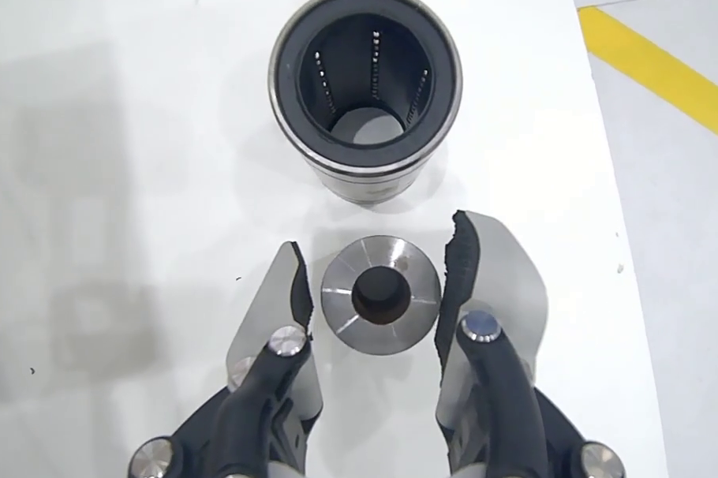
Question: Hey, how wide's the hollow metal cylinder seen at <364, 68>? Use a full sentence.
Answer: The width across the hollow metal cylinder seen at <364, 68> works out to 5.1cm.

